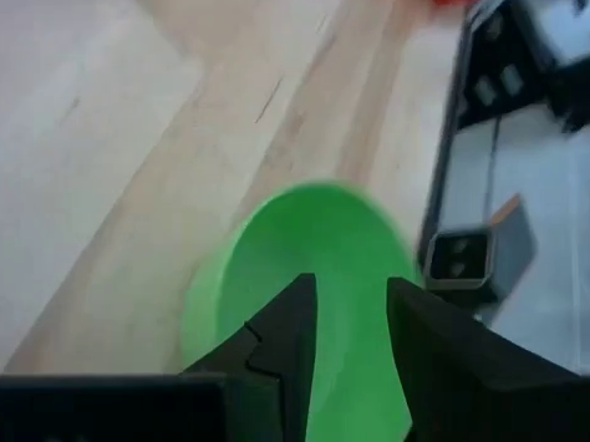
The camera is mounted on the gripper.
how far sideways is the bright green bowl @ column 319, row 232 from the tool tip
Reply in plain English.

I need to move sideways to line up with the bright green bowl @ column 319, row 232, and the move is 0.9cm left.

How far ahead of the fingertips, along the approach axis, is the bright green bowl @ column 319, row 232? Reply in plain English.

The approach-axis offset between the TCP and the bright green bowl @ column 319, row 232 is 8.9cm.

